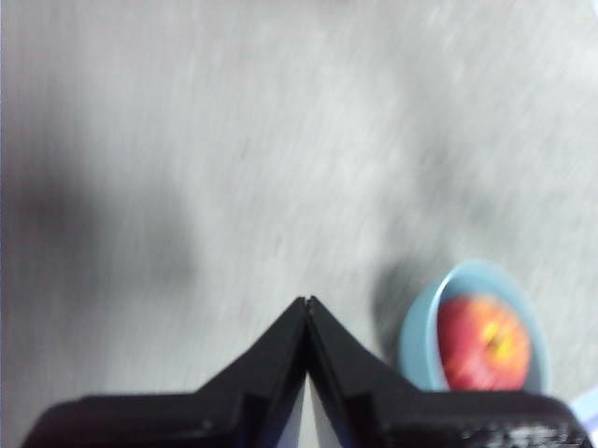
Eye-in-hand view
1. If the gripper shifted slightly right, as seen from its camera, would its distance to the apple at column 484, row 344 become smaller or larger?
smaller
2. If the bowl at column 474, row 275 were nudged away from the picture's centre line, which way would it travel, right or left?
right
